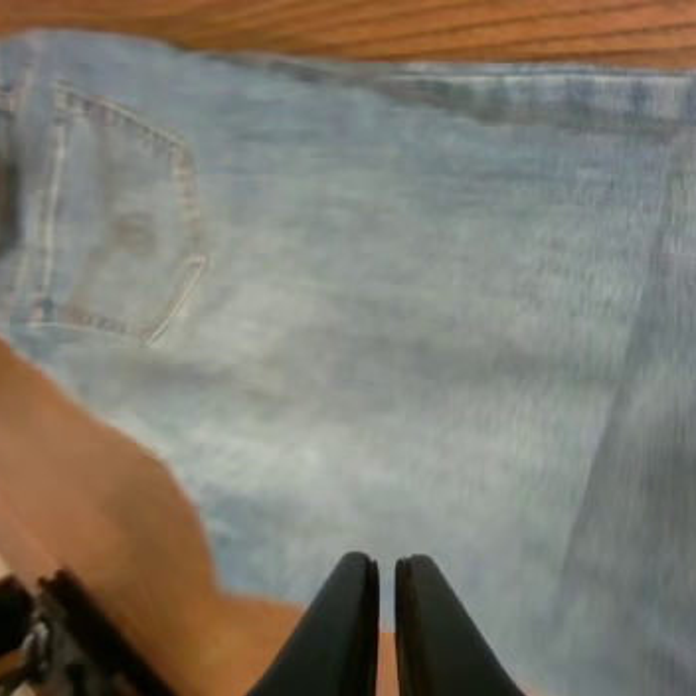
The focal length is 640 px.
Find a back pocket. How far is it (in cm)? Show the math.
Position in the image: (123, 230)
Opposite edges: (110, 331), (138, 117)
Apparent span = sqrt((138 - 110)**2 + (331 - 117)**2) = 216 px
Actual span ~ 12.1 cm
Distance from the camera = focal length * actual span / apparent span = 640 * 12.1 / 216 = 35.9 cm
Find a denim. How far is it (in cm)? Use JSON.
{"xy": [558, 325], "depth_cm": 22.0}
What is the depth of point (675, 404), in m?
0.198
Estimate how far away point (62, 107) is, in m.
0.373
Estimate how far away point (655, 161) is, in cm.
19.4
